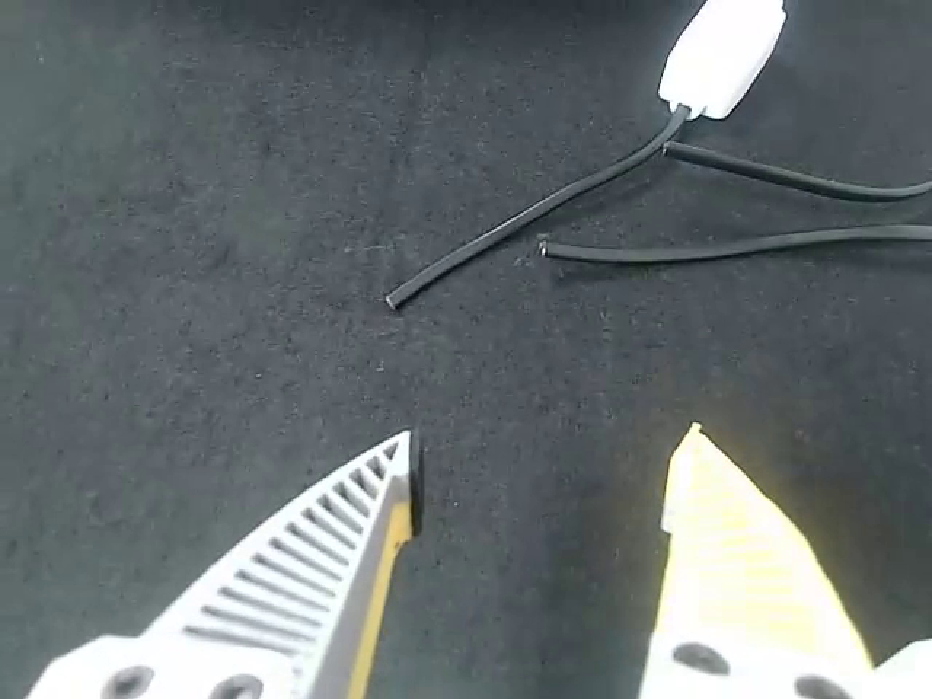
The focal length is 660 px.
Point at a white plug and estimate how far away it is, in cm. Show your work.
Location: (725, 44)
Endpoints: (686, 29), (757, 75)
Apparent size = sqrt((757 - 686)^2 + (75 - 29)^2) = 85 px
Physical size ≈ 3.1 cm
Distance = focal length * physical size / apparent size = 660 * 3.1 / 85 = 24.1 cm
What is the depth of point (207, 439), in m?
0.197
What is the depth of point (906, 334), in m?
0.202
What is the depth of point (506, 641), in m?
0.168
